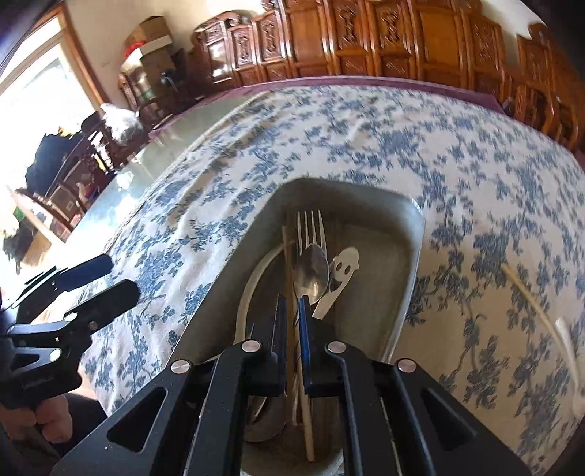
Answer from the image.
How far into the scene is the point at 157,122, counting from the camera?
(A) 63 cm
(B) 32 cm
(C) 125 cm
C
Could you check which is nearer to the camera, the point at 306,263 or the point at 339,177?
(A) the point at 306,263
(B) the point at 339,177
A
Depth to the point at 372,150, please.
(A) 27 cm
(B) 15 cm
A
